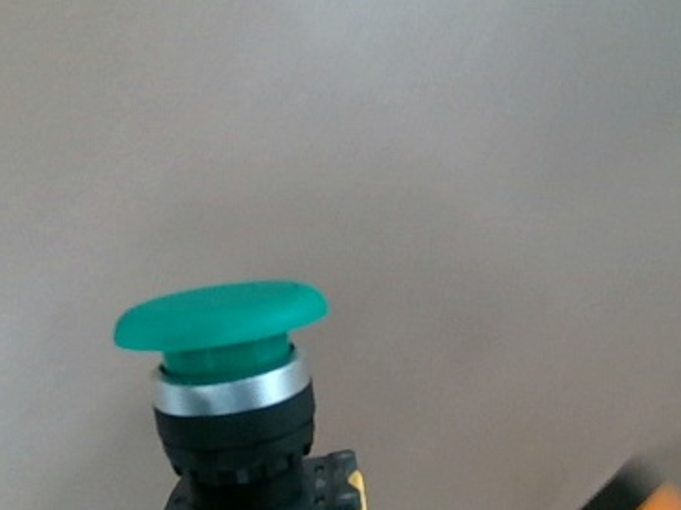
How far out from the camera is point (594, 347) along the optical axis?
0.354 metres

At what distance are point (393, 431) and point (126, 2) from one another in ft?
0.761

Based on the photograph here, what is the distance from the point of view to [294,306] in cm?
13.1

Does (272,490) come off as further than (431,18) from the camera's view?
No

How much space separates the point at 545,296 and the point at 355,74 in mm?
135

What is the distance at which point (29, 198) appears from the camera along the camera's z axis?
33.3cm

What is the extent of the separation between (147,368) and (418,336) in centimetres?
13.2

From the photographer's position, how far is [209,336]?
0.122m

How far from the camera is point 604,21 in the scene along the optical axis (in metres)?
0.325

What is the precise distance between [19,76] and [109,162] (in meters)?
0.052

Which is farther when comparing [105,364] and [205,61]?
[105,364]

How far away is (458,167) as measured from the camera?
33.6 cm

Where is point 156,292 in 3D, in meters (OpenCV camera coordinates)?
(-0.087, 0.018, 0.343)

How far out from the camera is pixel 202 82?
0.325m

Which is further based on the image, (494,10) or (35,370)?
(35,370)

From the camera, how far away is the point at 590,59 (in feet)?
1.077

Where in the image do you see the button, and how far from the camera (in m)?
(222, 346), 0.123 m

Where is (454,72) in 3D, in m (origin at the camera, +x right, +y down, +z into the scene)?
(0.049, -0.079, 0.328)
